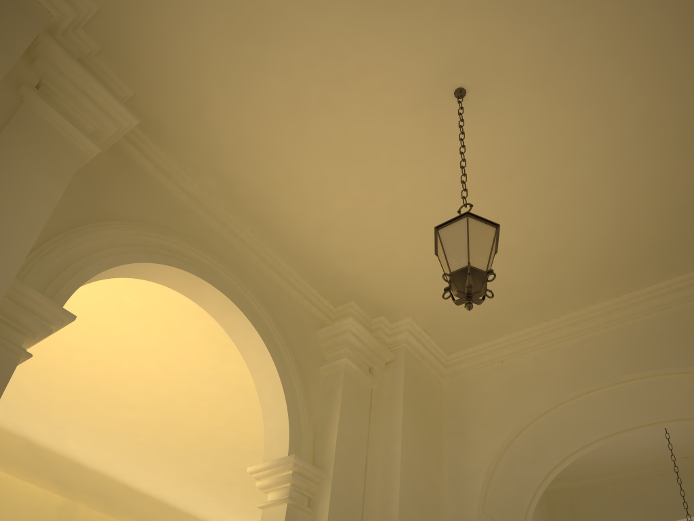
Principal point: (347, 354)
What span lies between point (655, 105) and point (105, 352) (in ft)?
26.1

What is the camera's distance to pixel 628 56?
4.90 m

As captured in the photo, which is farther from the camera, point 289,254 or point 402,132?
point 289,254

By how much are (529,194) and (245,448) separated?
24.6 ft

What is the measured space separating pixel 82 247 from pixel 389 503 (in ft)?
13.4

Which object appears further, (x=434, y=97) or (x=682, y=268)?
(x=682, y=268)

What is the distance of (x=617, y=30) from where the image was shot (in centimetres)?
474

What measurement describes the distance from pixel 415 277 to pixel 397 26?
2.93 metres

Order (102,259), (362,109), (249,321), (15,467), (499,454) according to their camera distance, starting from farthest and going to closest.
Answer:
(15,467)
(499,454)
(249,321)
(362,109)
(102,259)

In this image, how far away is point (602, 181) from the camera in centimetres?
588

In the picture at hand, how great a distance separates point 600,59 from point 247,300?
403 centimetres

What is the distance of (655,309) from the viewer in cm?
694

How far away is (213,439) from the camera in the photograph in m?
11.4

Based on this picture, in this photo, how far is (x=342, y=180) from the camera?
615 centimetres

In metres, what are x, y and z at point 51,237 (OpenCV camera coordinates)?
(-2.42, -0.96, 4.86)

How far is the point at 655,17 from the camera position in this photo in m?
4.65

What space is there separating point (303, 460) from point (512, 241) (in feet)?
10.9

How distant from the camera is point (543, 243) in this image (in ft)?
21.6

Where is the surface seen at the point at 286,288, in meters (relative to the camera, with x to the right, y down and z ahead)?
(-0.74, -0.81, 7.23)

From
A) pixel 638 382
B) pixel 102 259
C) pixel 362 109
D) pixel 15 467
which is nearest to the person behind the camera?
pixel 102 259

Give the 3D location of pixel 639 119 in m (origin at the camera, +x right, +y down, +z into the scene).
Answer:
(2.62, -2.12, 5.33)

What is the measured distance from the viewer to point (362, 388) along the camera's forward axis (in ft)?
24.1

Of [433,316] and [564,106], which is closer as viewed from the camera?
[564,106]
